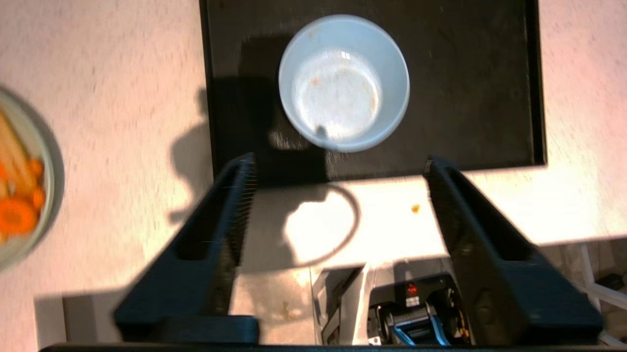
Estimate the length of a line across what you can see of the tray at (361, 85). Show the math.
True size: about 37.0 cm
Opposite edges: (207, 94), (541, 75)
Size in pixels = sqrt((541 - 207)^2 + (94 - 75)^2) = 335 px
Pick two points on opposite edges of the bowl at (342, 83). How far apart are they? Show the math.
True size: about 12.2 cm
Opposite edges: (278, 83), (409, 83)
Size in pixels = 409 - 278 = 131 px
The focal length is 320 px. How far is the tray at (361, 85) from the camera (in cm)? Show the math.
Depth = focal length * true size / size in pixels = 320 * 37.0 / 335 = 35.3 cm
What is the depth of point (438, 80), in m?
0.359
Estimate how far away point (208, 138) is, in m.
0.332
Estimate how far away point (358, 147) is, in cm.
29.8
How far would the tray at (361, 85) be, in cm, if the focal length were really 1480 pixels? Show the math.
Depth = focal length * true size / size in pixels = 1480 * 37.0 / 335 = 163.5 cm
